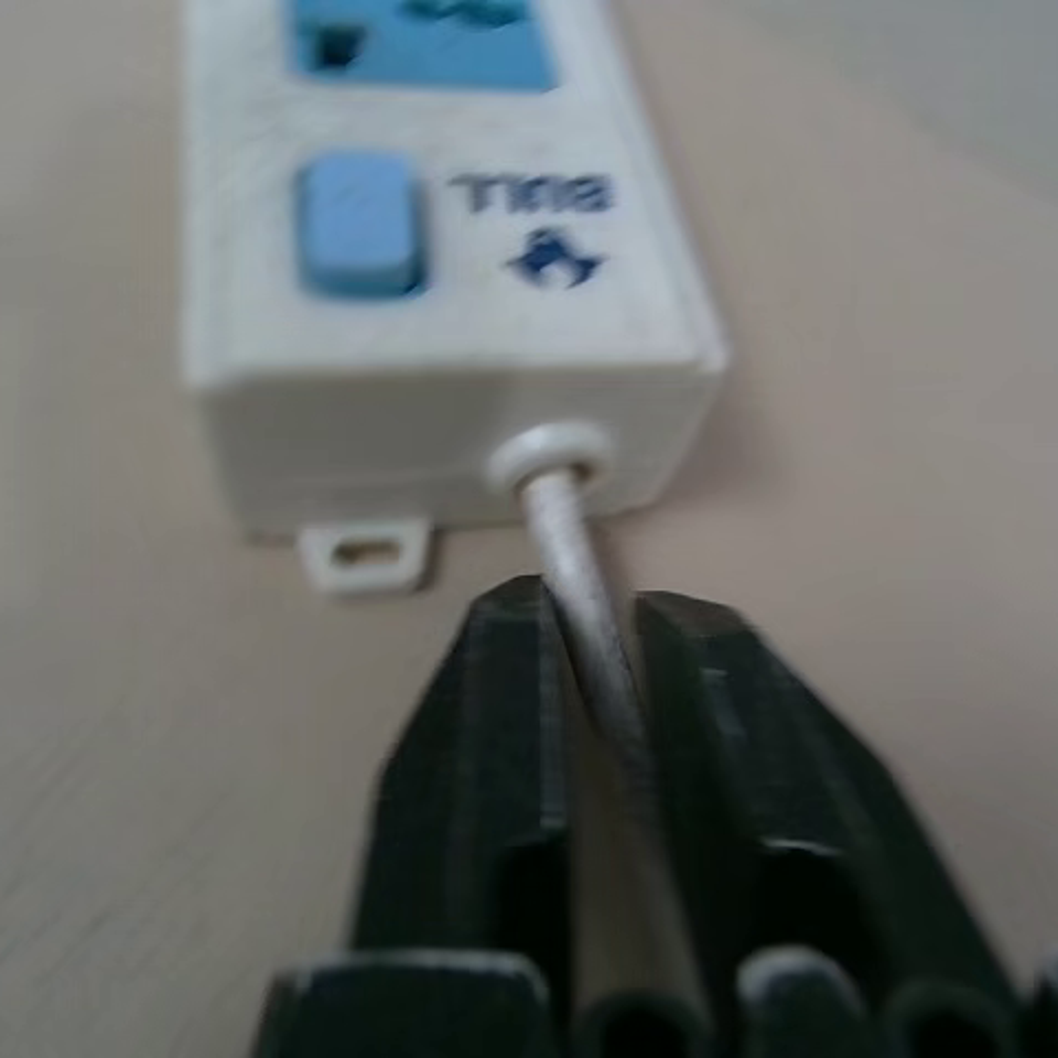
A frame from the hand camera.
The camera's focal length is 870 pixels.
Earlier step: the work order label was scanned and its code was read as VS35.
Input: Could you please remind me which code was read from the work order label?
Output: The code read from the work order label was VS35.
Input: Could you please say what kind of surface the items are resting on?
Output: A plain, light beige surface
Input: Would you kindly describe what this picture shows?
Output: A dark two-jawed gripper is positioned around the pale cable of a white power strip that has a blue switch and a dark blue bull logo.
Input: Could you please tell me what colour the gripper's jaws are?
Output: Black or very dark grey
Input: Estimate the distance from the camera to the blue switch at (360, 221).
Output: The blue switch at (360, 221) sits about 0.092 m away.
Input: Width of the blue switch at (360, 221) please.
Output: Probably around 0.013 m.
